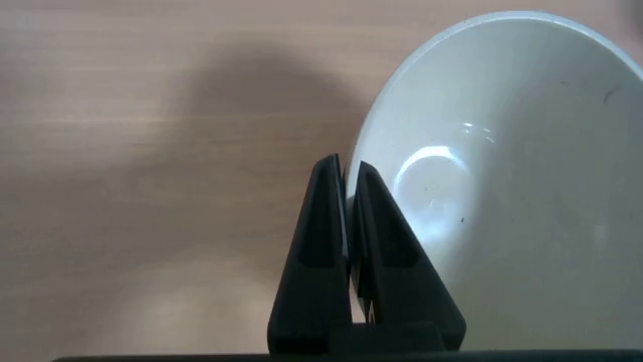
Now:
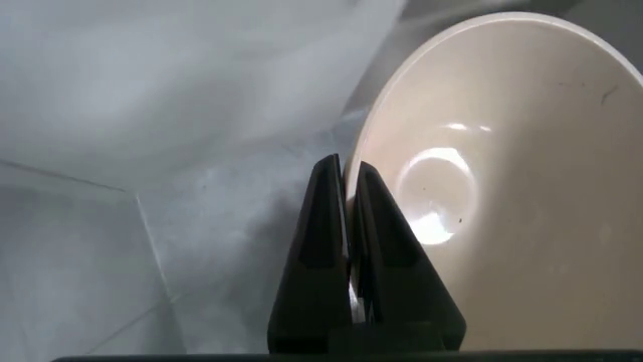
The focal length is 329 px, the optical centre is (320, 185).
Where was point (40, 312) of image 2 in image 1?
out of view
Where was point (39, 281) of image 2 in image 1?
out of view
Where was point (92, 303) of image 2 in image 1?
out of view
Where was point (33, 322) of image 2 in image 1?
out of view
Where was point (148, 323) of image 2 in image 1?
out of view
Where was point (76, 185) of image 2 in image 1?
out of view
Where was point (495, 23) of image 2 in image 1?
moved
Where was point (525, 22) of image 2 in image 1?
moved
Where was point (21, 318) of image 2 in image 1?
out of view
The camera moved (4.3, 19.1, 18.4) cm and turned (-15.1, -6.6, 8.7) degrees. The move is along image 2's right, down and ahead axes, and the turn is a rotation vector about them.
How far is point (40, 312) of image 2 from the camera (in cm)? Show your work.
In image 1: out of view, so can't triangulate
Estimated depth ≈ 32.6 cm
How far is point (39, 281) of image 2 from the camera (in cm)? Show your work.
In image 1: out of view, so can't triangulate
Estimated depth ≈ 33.6 cm
